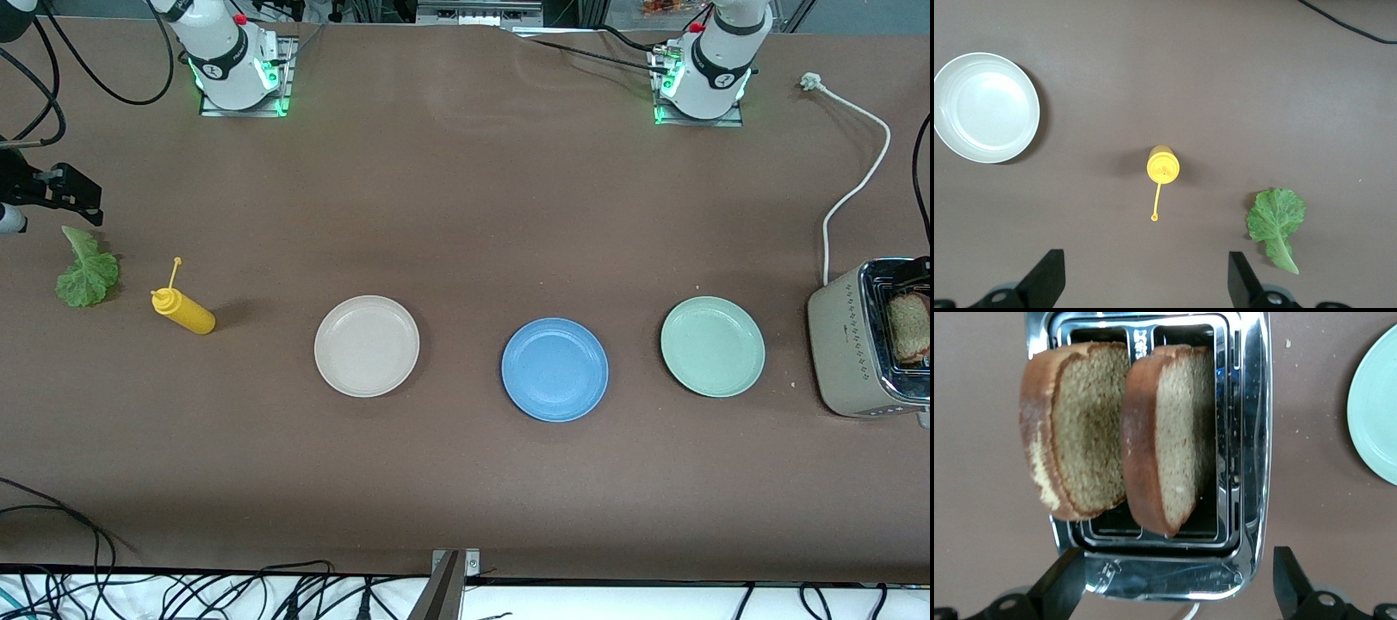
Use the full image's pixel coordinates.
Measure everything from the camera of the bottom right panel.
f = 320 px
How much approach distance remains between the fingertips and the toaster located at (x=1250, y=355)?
The toaster located at (x=1250, y=355) is 3.3 cm ahead.

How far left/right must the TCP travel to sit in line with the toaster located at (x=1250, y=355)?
Best guess: 4.0 cm to the right.

